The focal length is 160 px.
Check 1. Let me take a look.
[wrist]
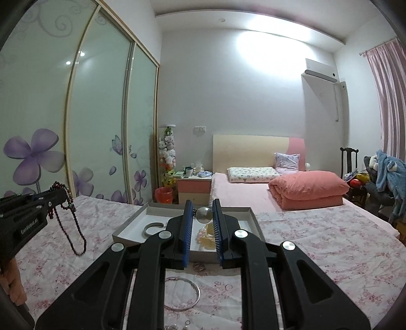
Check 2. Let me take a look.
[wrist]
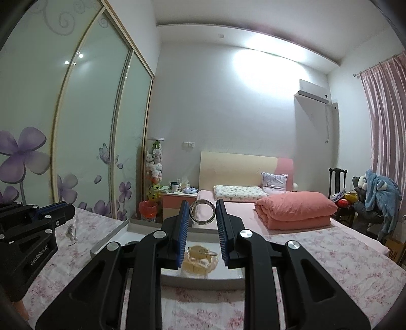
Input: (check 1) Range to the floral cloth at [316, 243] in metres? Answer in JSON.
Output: {"value_m": 0.27}
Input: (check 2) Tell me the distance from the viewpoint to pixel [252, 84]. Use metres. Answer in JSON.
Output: {"value_m": 2.26}
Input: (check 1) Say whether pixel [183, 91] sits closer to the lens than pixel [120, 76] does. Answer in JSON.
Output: {"value": false}
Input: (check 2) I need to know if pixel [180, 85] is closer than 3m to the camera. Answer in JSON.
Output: {"value": true}
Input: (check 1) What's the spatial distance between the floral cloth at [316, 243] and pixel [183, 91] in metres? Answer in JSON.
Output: {"value_m": 2.45}
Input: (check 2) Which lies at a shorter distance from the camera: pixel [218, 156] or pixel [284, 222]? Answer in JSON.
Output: {"value": "pixel [284, 222]"}
